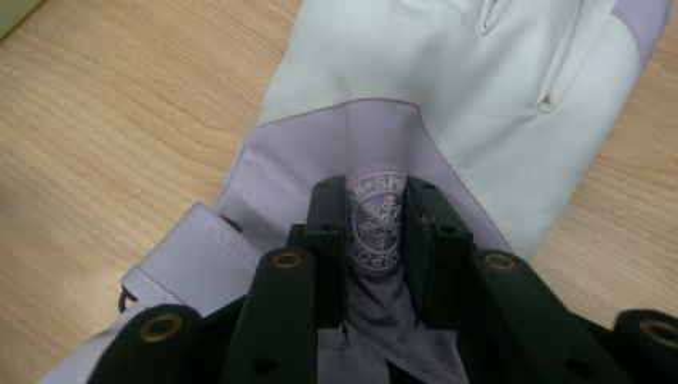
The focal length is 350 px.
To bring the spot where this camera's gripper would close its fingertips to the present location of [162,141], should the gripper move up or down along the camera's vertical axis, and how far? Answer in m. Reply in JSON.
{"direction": "up", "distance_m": 0.032}

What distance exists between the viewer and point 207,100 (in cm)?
18.0

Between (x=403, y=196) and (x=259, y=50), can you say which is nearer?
(x=403, y=196)

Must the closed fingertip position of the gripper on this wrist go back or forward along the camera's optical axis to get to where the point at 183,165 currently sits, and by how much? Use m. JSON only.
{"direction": "forward", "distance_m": 0.057}

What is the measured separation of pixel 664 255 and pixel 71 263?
10.27 inches

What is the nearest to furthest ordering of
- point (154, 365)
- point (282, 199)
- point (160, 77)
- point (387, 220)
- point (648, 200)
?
1. point (154, 365)
2. point (387, 220)
3. point (282, 199)
4. point (648, 200)
5. point (160, 77)

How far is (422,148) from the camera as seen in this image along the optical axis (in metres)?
0.12

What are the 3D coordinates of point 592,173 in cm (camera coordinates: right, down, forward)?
(11.6, -0.8, 15.8)

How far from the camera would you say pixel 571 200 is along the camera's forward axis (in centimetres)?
15.5

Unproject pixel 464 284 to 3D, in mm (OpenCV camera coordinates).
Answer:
(27, 20, 74)

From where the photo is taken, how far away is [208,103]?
0.18m

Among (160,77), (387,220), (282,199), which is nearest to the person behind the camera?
(387,220)

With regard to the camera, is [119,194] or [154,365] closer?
[154,365]

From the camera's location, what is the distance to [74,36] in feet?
0.64

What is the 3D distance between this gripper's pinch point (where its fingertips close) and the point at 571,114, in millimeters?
76

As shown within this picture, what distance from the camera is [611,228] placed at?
151mm

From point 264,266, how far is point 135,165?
0.448 feet

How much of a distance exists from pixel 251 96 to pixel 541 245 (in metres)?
0.15

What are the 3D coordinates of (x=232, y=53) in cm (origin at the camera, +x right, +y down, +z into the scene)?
(-5.7, -7.5, 18.8)

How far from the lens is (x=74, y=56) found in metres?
0.19

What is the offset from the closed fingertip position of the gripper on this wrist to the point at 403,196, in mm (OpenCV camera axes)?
(10, -5, -13)

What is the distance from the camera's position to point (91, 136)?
0.580 feet

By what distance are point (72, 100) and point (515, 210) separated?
0.22 m

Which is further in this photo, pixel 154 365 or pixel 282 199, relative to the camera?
pixel 282 199

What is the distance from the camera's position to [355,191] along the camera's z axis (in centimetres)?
9.9

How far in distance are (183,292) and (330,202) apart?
4.4 cm

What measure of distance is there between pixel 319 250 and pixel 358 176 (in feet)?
0.11
